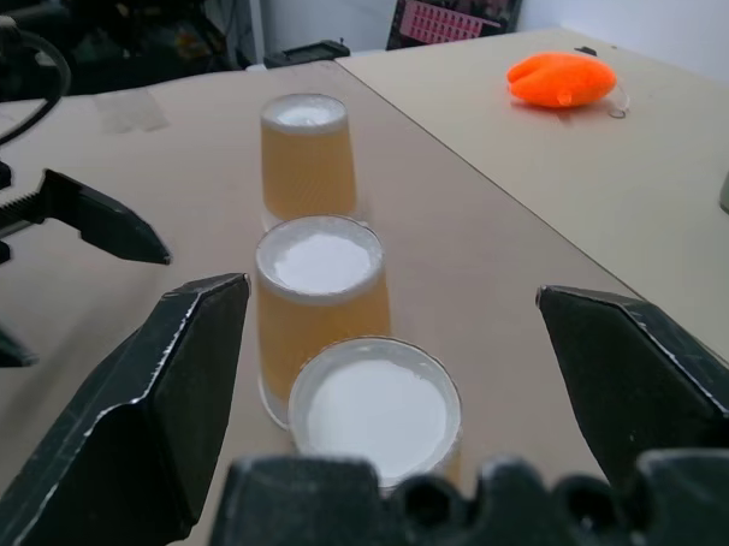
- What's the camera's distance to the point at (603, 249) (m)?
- Looks like 0.340 m.
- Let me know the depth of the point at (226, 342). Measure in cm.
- 8.8 cm, roughly.
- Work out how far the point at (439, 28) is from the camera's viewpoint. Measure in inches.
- Estimated at 40.7 in.
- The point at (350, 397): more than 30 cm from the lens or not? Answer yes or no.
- no
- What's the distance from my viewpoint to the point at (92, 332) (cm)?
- Its depth is about 27.7 cm.
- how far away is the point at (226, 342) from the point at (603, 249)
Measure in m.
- They're about 0.322 m apart.
